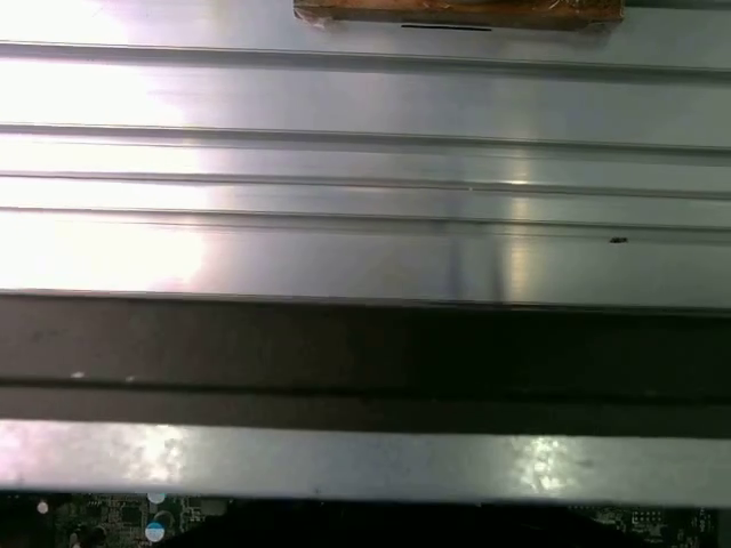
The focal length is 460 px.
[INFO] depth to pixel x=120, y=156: 9 inches
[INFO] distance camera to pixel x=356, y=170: 9 inches
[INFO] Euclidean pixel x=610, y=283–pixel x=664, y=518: 4 inches
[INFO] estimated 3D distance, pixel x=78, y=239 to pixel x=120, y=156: 2 inches
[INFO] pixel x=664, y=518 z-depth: 8 inches
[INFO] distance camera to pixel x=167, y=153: 9 inches
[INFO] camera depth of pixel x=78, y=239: 9 inches
